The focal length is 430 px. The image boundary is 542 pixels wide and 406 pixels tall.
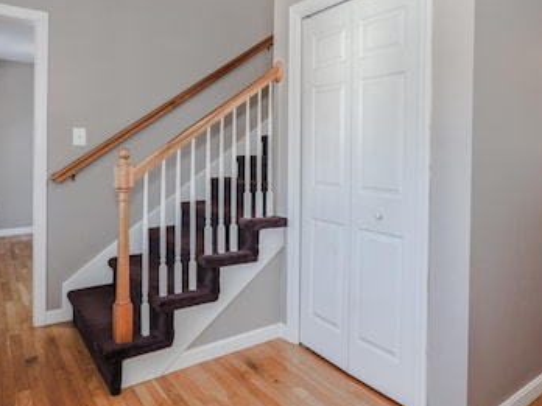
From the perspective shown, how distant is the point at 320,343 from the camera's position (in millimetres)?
2543

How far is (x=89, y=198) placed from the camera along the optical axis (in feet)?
10.6

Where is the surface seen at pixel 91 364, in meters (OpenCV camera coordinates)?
(-0.95, 0.85, 2.58)

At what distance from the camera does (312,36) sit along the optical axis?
2.39 meters

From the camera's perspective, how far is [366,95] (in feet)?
6.72

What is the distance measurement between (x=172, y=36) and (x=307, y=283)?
7.16 feet

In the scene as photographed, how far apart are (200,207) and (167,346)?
113 centimetres

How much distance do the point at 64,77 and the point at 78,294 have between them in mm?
1452

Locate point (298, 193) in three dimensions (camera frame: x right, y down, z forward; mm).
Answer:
(174, -65, 2585)

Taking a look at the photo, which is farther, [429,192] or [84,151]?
[84,151]

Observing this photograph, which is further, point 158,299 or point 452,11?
point 158,299

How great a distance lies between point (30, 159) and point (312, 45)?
5.03m

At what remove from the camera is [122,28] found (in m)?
3.19

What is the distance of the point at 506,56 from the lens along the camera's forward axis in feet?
5.48

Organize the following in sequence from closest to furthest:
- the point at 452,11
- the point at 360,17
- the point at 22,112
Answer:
the point at 452,11
the point at 360,17
the point at 22,112

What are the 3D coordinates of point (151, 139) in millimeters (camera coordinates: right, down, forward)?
(-886, -502, 3378)

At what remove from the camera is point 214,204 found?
3.19 m

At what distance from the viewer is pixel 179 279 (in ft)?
7.89

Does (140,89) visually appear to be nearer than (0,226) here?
Yes

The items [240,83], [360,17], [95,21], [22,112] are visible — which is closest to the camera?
[360,17]

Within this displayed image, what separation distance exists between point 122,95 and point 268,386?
2.23m

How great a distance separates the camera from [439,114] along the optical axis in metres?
1.68

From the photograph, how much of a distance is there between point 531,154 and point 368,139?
75 cm
